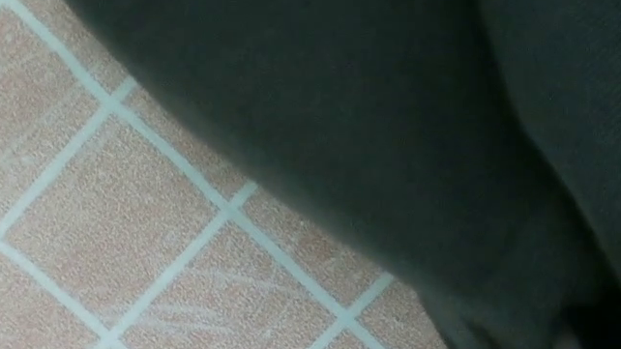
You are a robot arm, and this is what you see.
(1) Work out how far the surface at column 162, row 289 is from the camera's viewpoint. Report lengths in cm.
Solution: Around 22.5cm.
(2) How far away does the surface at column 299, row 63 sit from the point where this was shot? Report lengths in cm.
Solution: Roughly 18.0cm from the viewpoint.
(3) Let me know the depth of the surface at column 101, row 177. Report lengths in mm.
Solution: The depth is 222mm.
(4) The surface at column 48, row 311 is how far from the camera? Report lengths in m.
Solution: I'd say 0.231m.
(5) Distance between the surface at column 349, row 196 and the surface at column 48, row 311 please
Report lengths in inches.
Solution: Roughly 3.9in.
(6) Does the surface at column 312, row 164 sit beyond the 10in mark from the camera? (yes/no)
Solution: no
